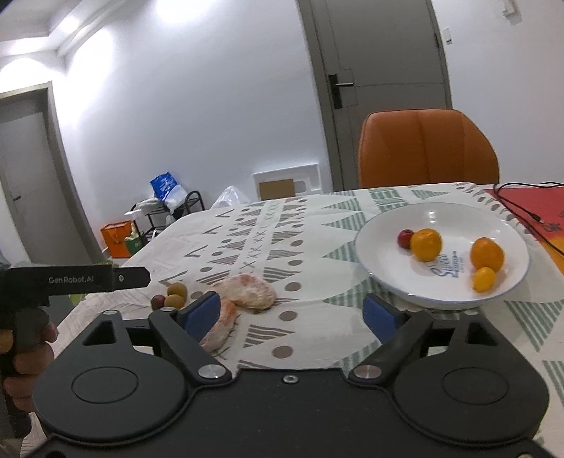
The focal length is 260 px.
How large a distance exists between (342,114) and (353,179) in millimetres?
444

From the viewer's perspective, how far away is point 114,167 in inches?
81.39

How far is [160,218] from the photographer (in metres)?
2.11

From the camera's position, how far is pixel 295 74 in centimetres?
149.9

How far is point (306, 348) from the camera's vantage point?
215 mm

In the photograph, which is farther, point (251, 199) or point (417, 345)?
point (251, 199)

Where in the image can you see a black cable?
[517, 207]

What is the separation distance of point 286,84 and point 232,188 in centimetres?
78.4

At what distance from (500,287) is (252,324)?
0.828 ft

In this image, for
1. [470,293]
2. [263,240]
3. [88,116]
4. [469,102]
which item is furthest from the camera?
[88,116]

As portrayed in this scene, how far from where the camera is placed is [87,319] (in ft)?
0.98

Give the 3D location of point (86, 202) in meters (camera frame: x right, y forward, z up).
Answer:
(-2.060, 2.221, 0.280)

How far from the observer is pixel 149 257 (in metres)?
0.46

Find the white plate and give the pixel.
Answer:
(386, 278)

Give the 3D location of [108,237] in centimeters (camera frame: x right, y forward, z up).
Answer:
(-175.2, 227.0, -8.1)

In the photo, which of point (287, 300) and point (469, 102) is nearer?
point (287, 300)

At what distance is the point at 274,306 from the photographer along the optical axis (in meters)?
0.28

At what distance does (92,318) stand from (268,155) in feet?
5.30

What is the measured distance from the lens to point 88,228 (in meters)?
2.23
